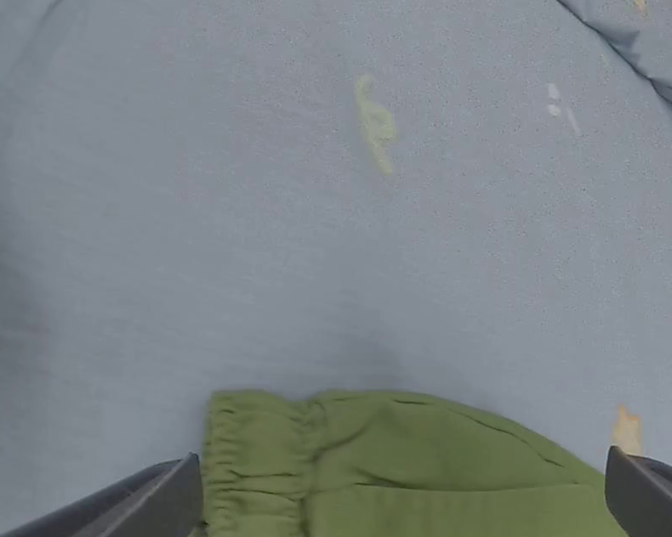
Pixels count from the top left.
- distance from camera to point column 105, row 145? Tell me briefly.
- The range from the camera to point column 105, row 145 is 132 millimetres.
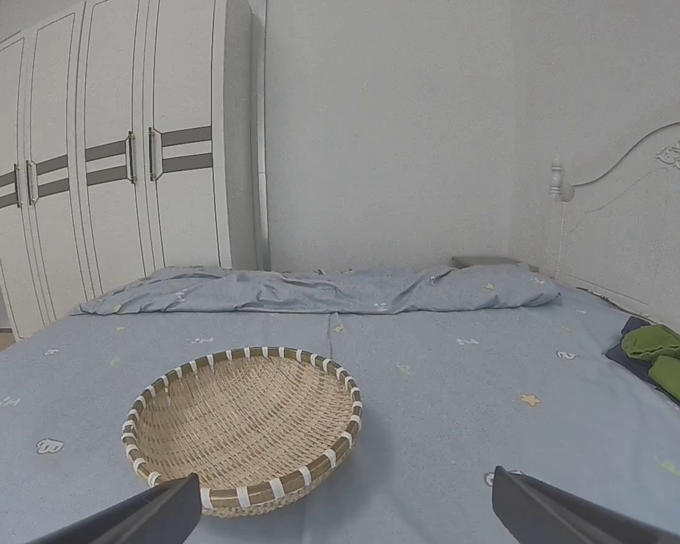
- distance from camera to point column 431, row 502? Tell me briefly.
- The range from the camera to point column 431, row 502 is 268 millimetres.
